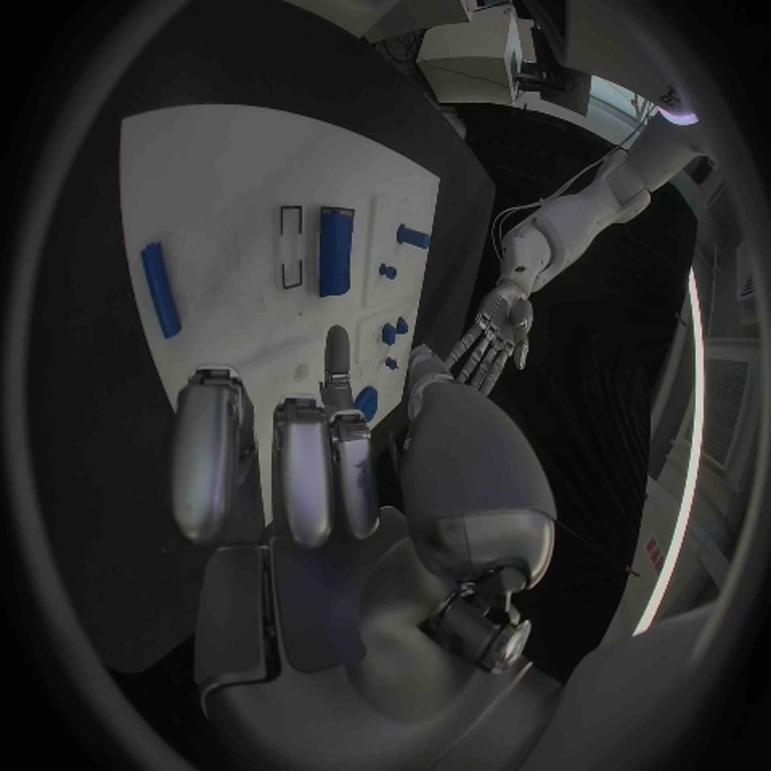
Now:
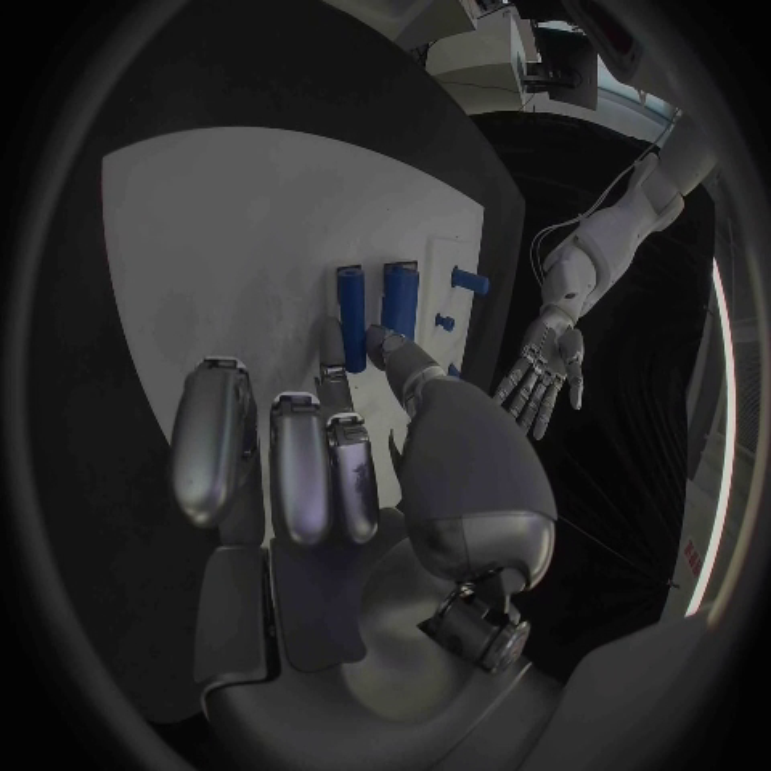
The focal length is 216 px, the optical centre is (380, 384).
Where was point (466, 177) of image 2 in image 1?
[421, 149]
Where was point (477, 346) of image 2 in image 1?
[434, 311]
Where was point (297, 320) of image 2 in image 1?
[250, 245]
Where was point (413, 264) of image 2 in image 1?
[350, 211]
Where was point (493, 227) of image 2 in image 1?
[453, 200]
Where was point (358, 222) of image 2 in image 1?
[306, 175]
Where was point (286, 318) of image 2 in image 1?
[241, 242]
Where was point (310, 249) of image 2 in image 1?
[264, 192]
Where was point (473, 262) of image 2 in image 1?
[424, 226]
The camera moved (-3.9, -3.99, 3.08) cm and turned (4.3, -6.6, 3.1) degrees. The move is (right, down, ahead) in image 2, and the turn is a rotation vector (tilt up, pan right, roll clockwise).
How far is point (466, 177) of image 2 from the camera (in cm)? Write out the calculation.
In image 1: (421, 149)
Lens distortion: too large to triangulate
Depth: about 21.4 cm
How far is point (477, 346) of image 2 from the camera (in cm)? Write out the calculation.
In image 1: (434, 311)
Lens distortion: too large to triangulate
Depth: about 42.6 cm
